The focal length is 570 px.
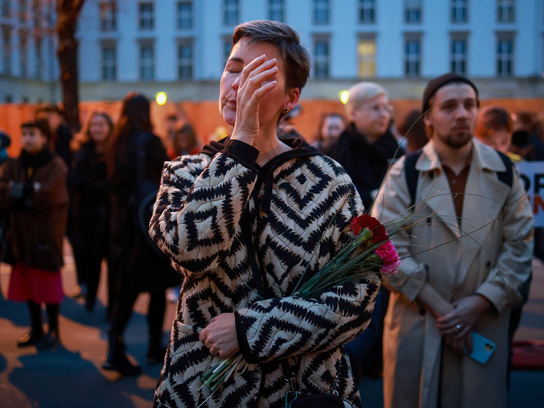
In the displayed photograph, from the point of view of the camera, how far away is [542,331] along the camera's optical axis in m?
5.92

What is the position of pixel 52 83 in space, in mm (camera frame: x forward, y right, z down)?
(45411, -17340, -9517)

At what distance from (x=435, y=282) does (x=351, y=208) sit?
3.59 ft

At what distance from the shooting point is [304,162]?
202 cm

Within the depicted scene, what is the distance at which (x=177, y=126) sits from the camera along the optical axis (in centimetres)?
846

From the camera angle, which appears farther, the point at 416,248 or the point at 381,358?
the point at 381,358

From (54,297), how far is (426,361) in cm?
375

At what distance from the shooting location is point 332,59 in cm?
3952

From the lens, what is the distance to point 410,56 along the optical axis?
129 ft

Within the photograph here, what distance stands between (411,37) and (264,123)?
4007 cm

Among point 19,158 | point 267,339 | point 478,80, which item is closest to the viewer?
point 267,339

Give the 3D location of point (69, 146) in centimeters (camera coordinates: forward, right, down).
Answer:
(828, -291, -82)

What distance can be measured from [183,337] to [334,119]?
5291 mm

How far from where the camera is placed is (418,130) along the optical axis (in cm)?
550

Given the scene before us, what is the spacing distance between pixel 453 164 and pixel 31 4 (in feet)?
54.2

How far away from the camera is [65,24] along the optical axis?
41.8ft

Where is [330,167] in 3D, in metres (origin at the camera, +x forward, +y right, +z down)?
(2.02, 0.20, -0.13)

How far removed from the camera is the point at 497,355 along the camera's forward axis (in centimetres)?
281

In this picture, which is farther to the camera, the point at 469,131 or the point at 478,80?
the point at 478,80

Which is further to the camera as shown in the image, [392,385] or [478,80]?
[478,80]

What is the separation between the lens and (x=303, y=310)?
5.86 ft

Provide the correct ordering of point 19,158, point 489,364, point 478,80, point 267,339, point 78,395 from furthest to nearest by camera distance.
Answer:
point 478,80
point 19,158
point 78,395
point 489,364
point 267,339

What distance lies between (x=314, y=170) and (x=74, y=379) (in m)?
3.50
